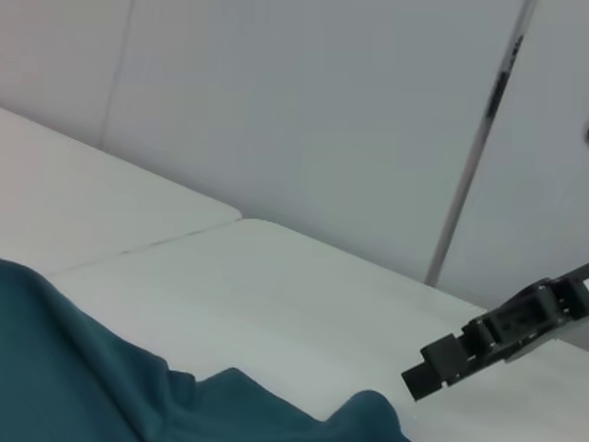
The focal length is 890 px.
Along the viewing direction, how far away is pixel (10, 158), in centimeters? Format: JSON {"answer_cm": 83.0}
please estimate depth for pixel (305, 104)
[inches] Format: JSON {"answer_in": 33.6}
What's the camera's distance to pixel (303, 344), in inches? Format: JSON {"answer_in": 24.0}
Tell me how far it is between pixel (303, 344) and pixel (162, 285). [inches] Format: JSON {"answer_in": 4.5}
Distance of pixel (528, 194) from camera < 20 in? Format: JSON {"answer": false}
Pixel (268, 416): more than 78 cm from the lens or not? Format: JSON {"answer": false}
